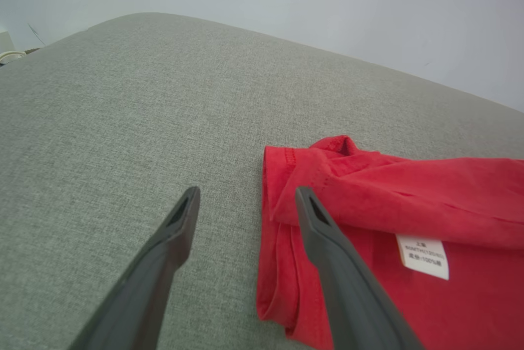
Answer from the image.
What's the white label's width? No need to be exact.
about 2 centimeters
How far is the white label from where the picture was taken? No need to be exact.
about 12 centimeters
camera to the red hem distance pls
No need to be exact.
about 13 centimeters
